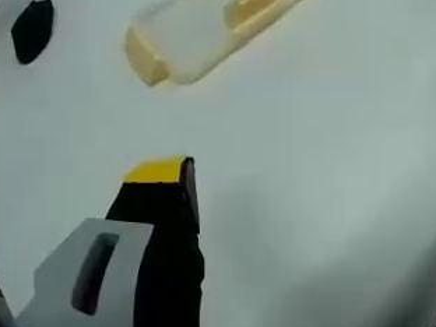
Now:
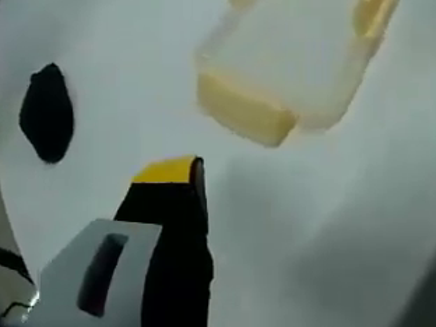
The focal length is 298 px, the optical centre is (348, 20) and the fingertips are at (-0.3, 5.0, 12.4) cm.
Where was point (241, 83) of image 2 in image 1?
[153, 42]
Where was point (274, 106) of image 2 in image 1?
[155, 57]
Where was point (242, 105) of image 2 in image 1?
[141, 51]
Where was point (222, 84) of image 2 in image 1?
[137, 36]
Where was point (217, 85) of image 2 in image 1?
[134, 36]
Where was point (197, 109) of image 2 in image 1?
[121, 49]
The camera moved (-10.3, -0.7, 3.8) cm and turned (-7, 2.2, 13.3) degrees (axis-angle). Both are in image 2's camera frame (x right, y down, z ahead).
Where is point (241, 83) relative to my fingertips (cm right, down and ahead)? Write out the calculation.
In image 1: (153, 42)
Lens distortion: too large to triangulate
Estimated depth ≈ 17.4 cm
Right of the camera ≈ -6.6 cm
Down from the camera ≈ 3.9 cm
Offset = (right, down, depth) − fingertips = (-6.6, 3.9, 17.4) − (-0.3, 5.0, 12.4) = (-6.3, -1.1, 5.0) cm
Would the fingertips close on that exact spot? no
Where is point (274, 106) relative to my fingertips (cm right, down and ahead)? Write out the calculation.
In image 1: (155, 57)
Lens distortion: too large to triangulate
Estimated depth ≈ 14.5 cm
Right of the camera ≈ -3.8 cm
Down from the camera ≈ 4.4 cm
Offset = (right, down, depth) − fingertips = (-3.8, 4.4, 14.5) − (-0.3, 5.0, 12.4) = (-3.5, -0.6, 2.1) cm
Would the fingertips close on that exact spot? no
